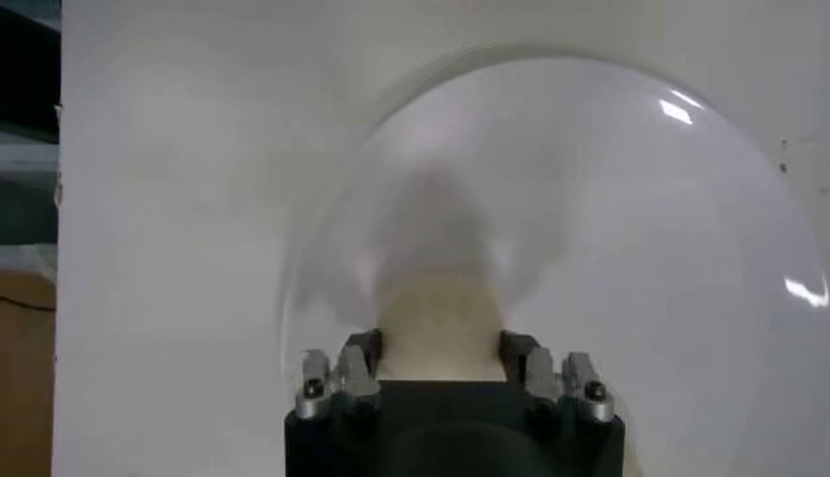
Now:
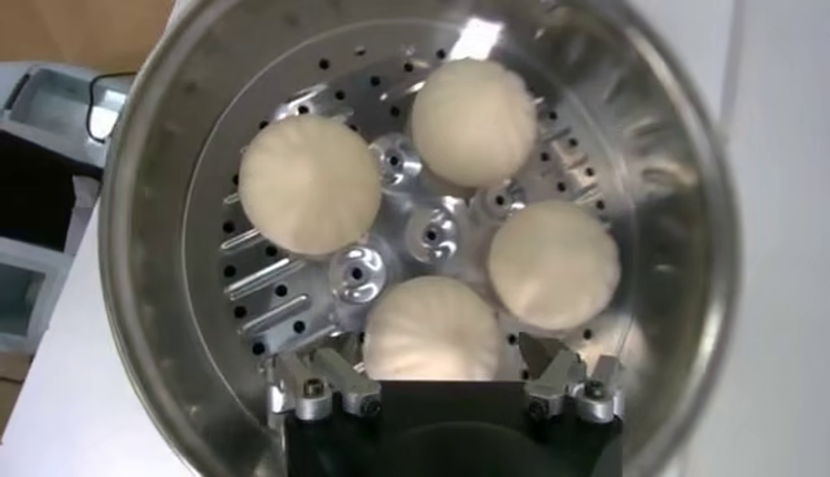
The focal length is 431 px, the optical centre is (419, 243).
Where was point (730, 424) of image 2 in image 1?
out of view
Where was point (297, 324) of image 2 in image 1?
out of view
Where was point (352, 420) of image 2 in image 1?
on the gripper
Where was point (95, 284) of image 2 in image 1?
out of view
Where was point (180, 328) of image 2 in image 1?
out of view
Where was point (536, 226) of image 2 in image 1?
out of view
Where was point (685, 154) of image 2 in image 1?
out of view
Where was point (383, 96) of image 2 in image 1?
out of view
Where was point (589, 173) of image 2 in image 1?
out of view
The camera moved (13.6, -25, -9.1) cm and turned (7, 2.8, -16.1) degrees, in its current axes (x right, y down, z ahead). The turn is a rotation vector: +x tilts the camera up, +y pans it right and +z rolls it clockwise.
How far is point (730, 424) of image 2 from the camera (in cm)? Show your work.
Same point in image 1: out of view, so can't triangulate
Estimated depth ≈ 41.8 cm
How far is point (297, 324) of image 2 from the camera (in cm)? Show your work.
Same point in image 1: out of view, so can't triangulate
Estimated depth ≈ 23.8 cm
